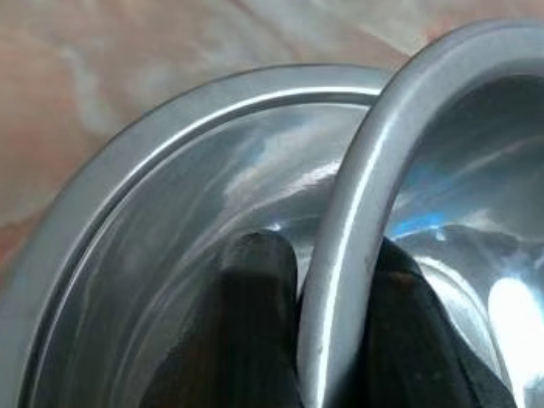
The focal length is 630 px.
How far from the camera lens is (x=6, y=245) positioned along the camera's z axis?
0.136 meters

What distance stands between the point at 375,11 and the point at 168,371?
0.208 metres

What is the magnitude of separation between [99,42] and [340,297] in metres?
0.136

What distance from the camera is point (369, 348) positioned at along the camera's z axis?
0.068 m

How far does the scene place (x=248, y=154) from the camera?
0.486 ft

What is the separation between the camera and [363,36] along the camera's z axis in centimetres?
23.3

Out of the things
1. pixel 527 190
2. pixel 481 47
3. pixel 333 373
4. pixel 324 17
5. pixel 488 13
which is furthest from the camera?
pixel 488 13

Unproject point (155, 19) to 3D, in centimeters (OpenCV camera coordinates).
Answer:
(-3.6, -5.6, 19.3)

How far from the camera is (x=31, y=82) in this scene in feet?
0.533

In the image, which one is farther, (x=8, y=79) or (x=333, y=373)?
(x=8, y=79)

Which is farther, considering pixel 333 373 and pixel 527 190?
pixel 527 190

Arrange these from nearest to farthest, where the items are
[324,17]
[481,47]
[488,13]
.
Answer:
[481,47] → [324,17] → [488,13]

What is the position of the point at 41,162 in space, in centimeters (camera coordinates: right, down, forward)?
(-5.6, -1.0, 15.1)

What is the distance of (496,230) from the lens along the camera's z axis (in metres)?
0.147

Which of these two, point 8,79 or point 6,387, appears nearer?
point 6,387

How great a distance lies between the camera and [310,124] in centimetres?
15.1

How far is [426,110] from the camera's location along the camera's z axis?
84mm

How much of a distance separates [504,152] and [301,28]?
109mm

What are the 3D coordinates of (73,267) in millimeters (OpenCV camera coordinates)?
(-39, 13, 124)

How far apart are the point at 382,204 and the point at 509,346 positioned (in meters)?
0.099

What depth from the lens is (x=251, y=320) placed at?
0.213 ft

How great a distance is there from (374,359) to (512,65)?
0.056m
